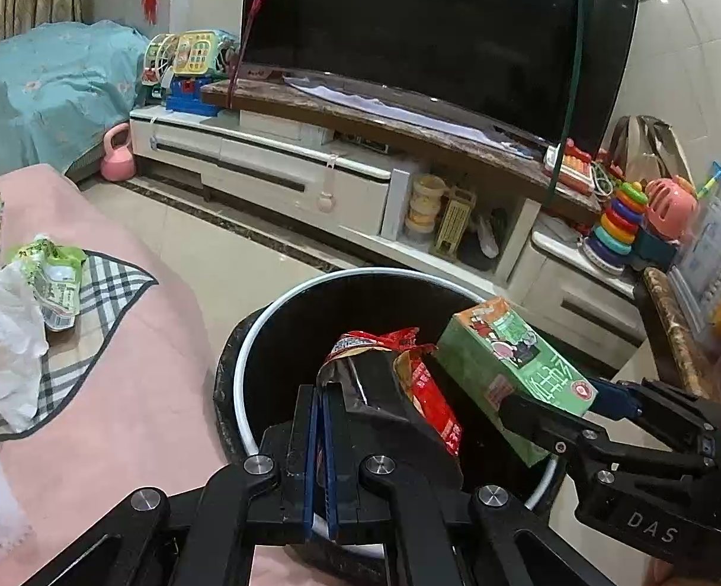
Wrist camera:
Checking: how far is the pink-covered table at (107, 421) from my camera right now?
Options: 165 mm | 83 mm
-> 165 mm
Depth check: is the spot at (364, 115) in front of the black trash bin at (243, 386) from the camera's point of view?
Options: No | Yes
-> No
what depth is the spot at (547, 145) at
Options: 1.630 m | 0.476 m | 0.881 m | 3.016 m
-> 0.881 m
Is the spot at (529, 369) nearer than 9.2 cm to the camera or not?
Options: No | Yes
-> No
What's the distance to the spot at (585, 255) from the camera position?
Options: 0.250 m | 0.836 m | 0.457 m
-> 0.836 m
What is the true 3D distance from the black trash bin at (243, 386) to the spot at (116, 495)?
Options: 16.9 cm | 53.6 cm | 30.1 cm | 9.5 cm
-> 9.5 cm
